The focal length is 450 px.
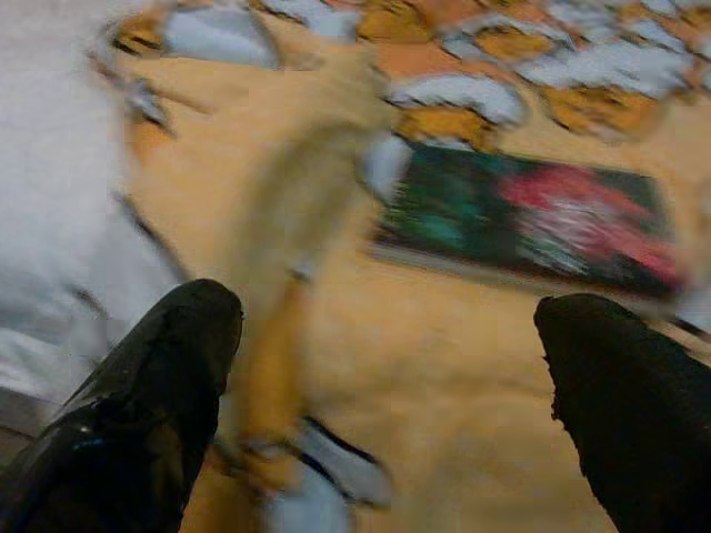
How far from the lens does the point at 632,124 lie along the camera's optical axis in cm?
43.4

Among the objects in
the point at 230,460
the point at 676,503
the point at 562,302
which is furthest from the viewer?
the point at 230,460

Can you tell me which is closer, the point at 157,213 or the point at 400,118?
the point at 157,213

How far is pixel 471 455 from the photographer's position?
0.23 metres

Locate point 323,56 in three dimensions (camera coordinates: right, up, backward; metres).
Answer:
(-0.030, 0.197, -0.430)

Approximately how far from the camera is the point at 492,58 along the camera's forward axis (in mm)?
542

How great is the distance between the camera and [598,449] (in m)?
0.08

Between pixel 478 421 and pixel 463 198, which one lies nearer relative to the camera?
pixel 478 421

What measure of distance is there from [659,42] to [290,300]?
61.3cm

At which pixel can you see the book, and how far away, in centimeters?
[521, 217], 31.6 centimeters

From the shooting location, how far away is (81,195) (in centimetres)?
35.4

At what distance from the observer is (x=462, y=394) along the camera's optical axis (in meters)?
0.25

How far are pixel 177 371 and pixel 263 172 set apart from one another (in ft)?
0.76

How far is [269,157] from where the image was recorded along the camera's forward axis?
0.987 ft

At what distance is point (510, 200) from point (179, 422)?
11.95 inches

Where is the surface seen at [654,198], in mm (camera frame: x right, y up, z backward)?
(223, 47, -334)

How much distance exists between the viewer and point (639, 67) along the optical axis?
0.52 m

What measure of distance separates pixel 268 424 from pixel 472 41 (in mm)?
542
